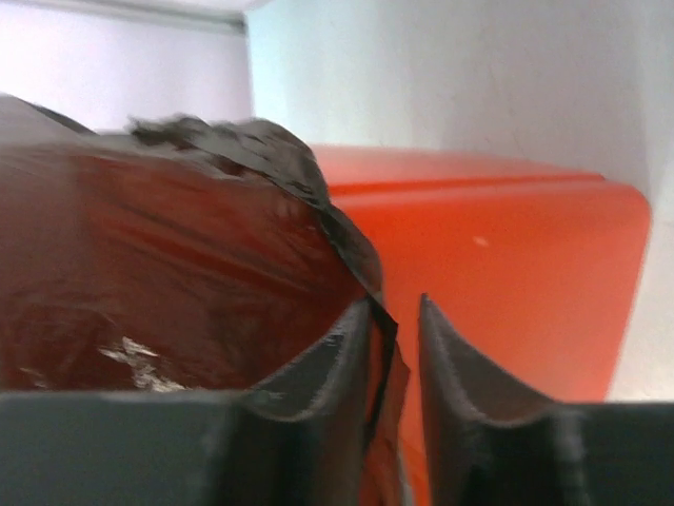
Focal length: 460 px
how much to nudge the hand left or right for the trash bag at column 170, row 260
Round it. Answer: Left by 7 cm
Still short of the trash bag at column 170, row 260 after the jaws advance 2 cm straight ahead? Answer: No
